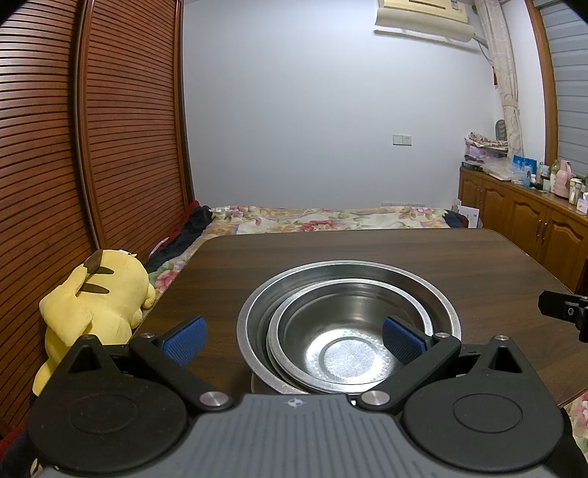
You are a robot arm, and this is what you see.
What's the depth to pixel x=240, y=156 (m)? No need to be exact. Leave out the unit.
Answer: 2.2
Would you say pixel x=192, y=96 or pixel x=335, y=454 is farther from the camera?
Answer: pixel x=192, y=96
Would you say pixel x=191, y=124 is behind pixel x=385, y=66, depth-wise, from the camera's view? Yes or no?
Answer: Yes.
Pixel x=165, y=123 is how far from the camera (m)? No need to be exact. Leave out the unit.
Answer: 1.1
